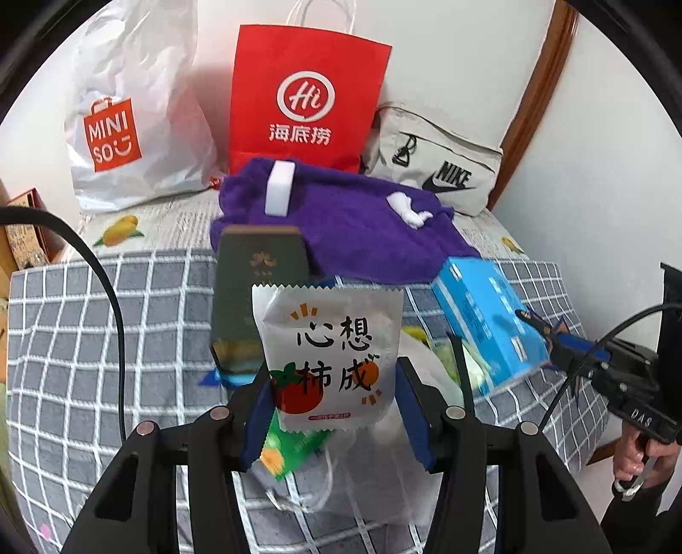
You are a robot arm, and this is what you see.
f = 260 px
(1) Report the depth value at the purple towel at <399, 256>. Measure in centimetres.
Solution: approximately 28.8 cm
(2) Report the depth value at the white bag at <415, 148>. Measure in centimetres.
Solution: approximately 40.6 cm
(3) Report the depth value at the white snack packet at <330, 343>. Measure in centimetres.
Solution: approximately 10.1 cm
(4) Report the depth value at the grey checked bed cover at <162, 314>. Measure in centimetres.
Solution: approximately 20.9 cm
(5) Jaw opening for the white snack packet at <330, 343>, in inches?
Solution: approximately 2.1 in
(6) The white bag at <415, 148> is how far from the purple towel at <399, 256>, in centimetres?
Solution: approximately 26.2 cm
